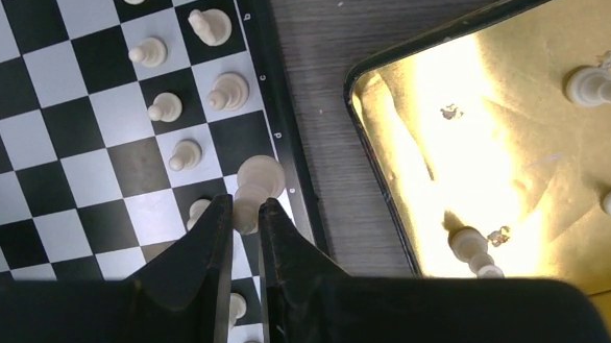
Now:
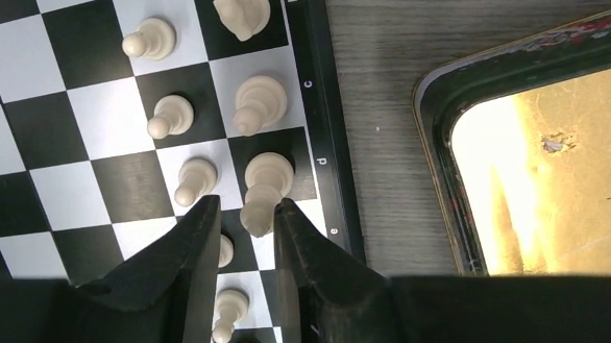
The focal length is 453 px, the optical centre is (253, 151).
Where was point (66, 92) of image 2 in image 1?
[88, 96]
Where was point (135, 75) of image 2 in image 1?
[138, 80]
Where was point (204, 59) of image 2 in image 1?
[188, 65]
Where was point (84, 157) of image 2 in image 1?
[102, 146]
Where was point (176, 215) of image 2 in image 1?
[173, 186]
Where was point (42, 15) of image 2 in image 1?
[71, 40]
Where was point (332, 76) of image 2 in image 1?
[280, 72]
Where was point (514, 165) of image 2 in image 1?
[423, 131]
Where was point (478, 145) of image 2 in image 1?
[394, 117]
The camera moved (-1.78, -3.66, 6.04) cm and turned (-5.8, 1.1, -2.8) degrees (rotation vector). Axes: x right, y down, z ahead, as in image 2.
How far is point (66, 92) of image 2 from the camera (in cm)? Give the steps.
Same point in image 1: (88, 96)
Lens distortion: small
With the camera's turn undone = (88, 96) rotated by (5.8, -1.1, 2.8) degrees = (79, 40)
Shift in y = 40 - 92 = -52 px
Pixels from centre = 40 - 151 = -111 px
Depth = (focal length * move down - pixels from centre * move ahead) / shift = (453 * (-3.66) - (-111) * 6.04) / (-52) = (-1657.98 - (-670.44)) / (-52) = -987.54 / (-52) = 19.0 cm
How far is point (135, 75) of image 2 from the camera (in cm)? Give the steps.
Same point in image 1: (138, 80)
Lens distortion: small
With the camera's turn undone = (138, 80) rotated by (5.8, -1.1, 2.8) degrees = (131, 26)
Shift in y = 26 - 75 = -49 px
Pixels from centre = 26 - 151 = -125 px
Depth = (focal length * move down - pixels from centre * move ahead) / shift = (453 * (-3.66) - (-125) * 6.04) / (-49) = (-1657.98 - (-755)) / (-49) = -902.98 / (-49) = 18.4 cm
